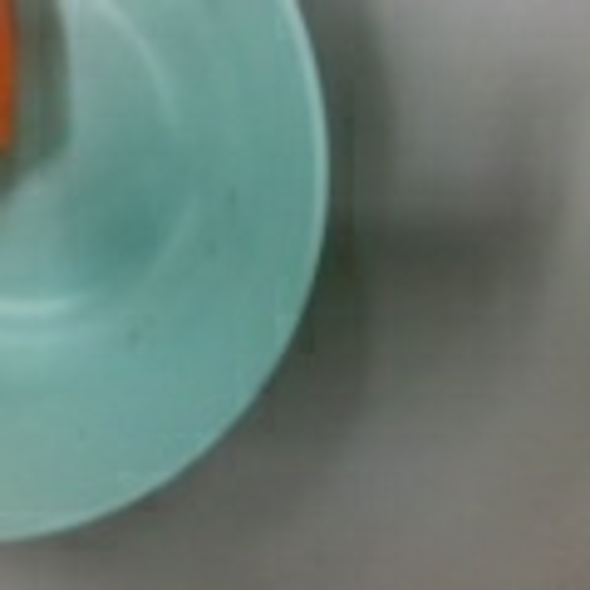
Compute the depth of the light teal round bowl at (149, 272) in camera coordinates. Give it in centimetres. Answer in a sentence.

From the lens, the light teal round bowl at (149, 272) is about 16.2 centimetres away.

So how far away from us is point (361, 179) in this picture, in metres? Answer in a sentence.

In camera coordinates, point (361, 179) has a depth of 0.165 metres.

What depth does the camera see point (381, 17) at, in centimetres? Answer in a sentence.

In this image, the depth of point (381, 17) is roughly 15.5 centimetres.

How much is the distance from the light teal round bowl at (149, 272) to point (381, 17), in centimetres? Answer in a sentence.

The Euclidean distance from the light teal round bowl at (149, 272) to point (381, 17) measures 7.2 centimetres.

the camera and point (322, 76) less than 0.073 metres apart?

no

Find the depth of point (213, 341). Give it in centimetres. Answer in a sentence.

Point (213, 341) lies at roughly 14.5 centimetres from the camera.

